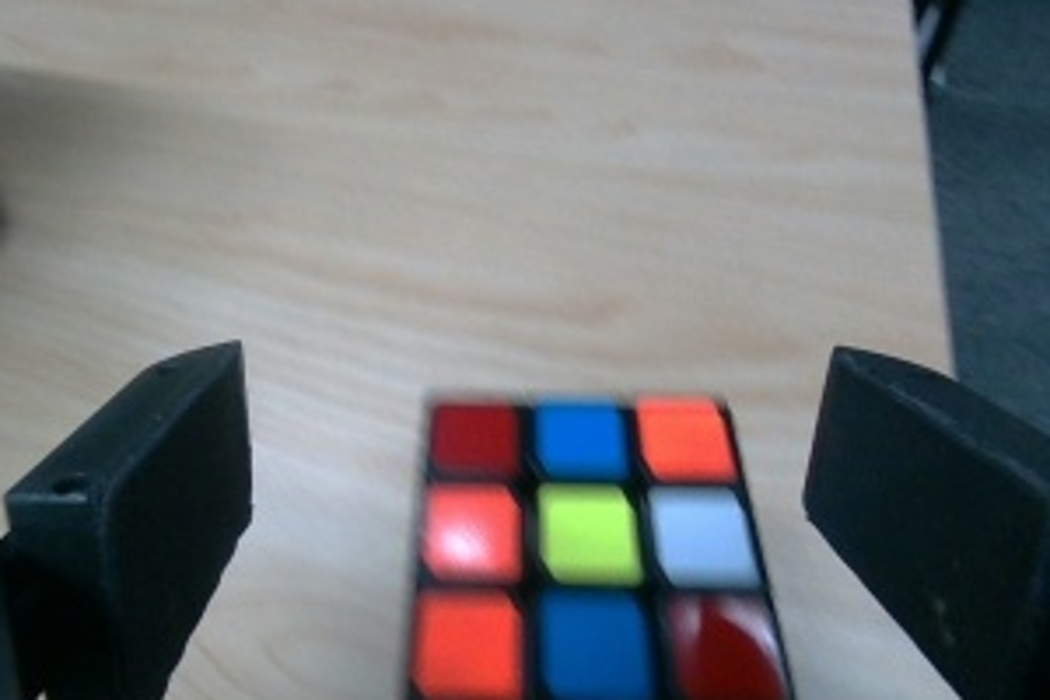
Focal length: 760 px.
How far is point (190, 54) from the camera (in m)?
0.350
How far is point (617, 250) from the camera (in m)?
0.250
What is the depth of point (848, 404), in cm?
9.1
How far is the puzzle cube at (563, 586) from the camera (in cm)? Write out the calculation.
Physical span ≈ 5.3 cm
Edges: (414, 586), (764, 586)
Apparent span = 764 - 414 = 350 px
Depth = focal length * physical span / apparent span = 760 * 5.3 / 350 = 11.5 cm
